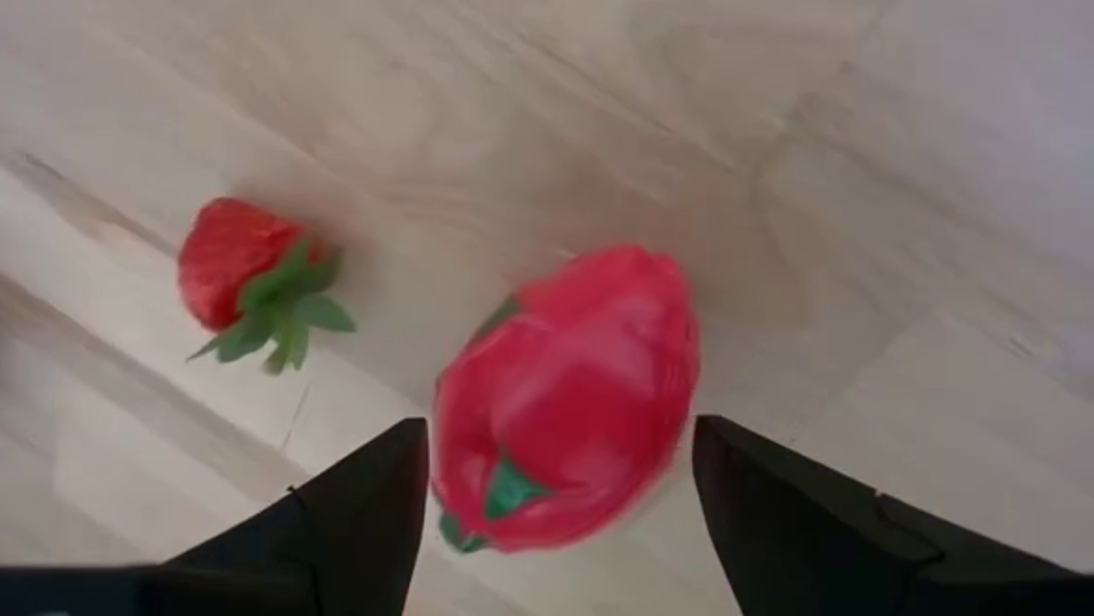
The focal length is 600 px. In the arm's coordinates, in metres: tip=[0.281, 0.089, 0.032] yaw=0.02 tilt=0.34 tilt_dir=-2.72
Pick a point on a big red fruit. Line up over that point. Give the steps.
Big red fruit: pixel (566, 401)
Spot straight below the gripper: (559, 440)
Error right in the picture: about 0.001 m
Error up in the picture: about 0.011 m
Picture right, in the arm's axes = (cos(yaw), sin(yaw)) = (cos(0.02), sin(0.02)) = (1.000, 0.020)
Picture up, in the arm's axes = (-sin(yaw), cos(yaw)) = (-0.020, 1.000)
Move = error right * picture right + error up * picture up = 0.001 * (1.000, 0.020) + 0.011 * (-0.020, 1.000) = (0.001, 0.011) m
Goal = tip + move = (0.281, 0.089) + (0.001, 0.011) = (0.282, 0.100) m
Distance to move = sqrt(0.001^2 + 0.011^2) = 0.011 m
Lined up to begin with (within 0.02 m)? 0.011 < 0.02, so yes
